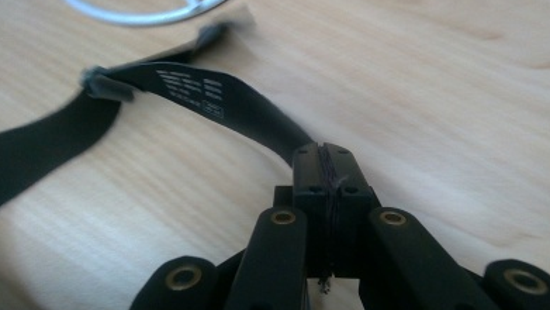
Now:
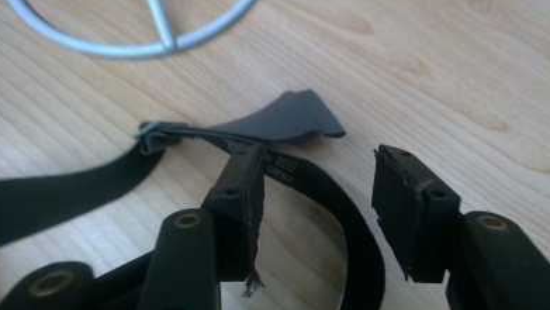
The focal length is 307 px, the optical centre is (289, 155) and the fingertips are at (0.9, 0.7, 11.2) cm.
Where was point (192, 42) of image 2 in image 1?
[215, 2]
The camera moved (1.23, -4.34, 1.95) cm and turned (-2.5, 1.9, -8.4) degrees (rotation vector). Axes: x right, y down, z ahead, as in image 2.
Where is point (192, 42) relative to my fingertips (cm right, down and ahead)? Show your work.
Same point in image 1: (215, 2)
Lens distortion: small
Without the rotation = (215, 2) rotated by (2.5, -1.9, 8.4) degrees = (227, -27)
Parallax in y = -27 - 42 = -69 px
Pixels from centre = -27 - 155 = -182 px
Depth = (focal length * move down - pixels from centre * move ahead) / parallax = (307 * (-4.34) - (-182) * 1.95) / (-69) = (-1332.38 - (-354.9)) / (-69) = -977.48 / (-69) = 14.2 cm
Right of the camera = (x - centre x) * depth / focal length = (192 - 289) * 14.2 / 307 = -4.5 cm
Down from the camera = (y - centre y) * depth / focal length = (42 - 155) * 14.2 / 307 = -5.2 cm
From the fingertips = (right, down, depth) - fingertips = (-4.5, -5.2, 14.2) - (0.9, 0.7, 11.2) = (-5.4, -5.9, 3.0) cm
Would closing now pinch that exact spot? no
